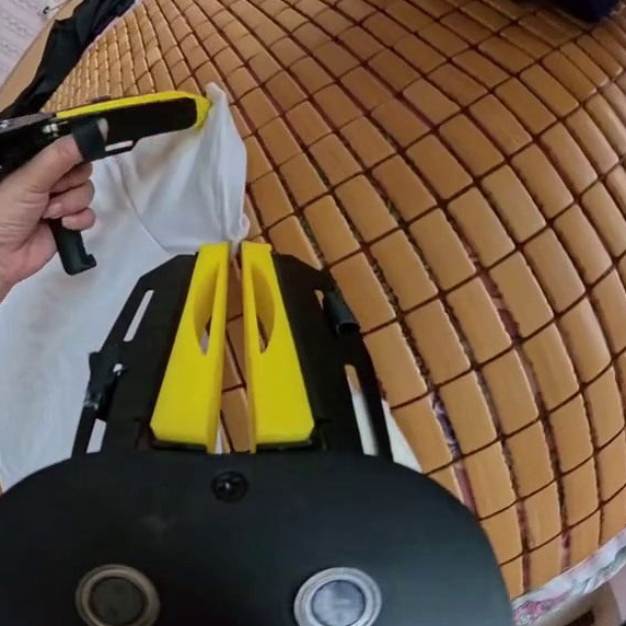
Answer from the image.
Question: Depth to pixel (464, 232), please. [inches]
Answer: 6.1 in

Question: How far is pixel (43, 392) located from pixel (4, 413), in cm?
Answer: 14.7 cm

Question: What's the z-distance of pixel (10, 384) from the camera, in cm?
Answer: 28.5 cm

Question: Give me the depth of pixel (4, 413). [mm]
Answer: 286 mm

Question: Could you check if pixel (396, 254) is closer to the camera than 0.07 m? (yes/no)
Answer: No

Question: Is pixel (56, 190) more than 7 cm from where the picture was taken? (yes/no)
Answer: Yes

